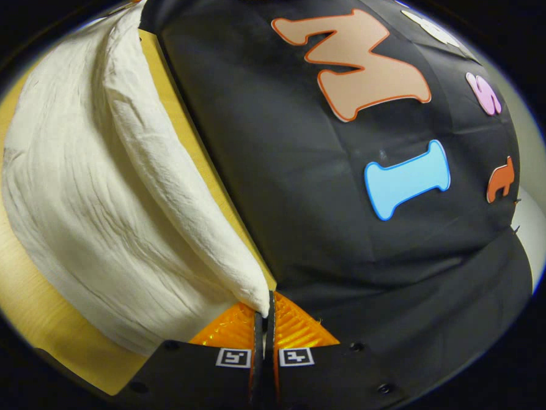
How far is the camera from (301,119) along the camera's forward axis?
1.278 feet

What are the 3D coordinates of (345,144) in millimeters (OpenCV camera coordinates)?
(163, -154, 396)

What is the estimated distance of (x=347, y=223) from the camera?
0.47 m

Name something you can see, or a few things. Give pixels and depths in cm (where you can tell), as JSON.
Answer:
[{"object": "wall", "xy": [361, 260], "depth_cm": 51.8}, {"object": "table", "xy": [24, 298]}, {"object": "trousers", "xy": [85, 193]}]

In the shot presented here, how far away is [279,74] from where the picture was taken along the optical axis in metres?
0.35

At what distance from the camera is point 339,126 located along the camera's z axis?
382 mm

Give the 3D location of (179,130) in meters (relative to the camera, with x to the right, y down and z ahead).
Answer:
(-0.226, -0.211, 0.408)

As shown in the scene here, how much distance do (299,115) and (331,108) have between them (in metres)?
0.07

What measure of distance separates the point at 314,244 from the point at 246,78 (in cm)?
50.8

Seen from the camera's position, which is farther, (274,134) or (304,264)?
(304,264)

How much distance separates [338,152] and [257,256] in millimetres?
393

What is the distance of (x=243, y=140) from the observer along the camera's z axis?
0.43 metres

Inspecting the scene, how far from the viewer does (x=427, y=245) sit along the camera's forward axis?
49.1 cm

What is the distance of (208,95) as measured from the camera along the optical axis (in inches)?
15.83

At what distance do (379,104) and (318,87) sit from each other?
0.14 meters

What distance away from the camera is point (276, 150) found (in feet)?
1.40

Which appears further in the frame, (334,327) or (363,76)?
(334,327)

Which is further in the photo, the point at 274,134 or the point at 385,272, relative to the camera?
the point at 385,272
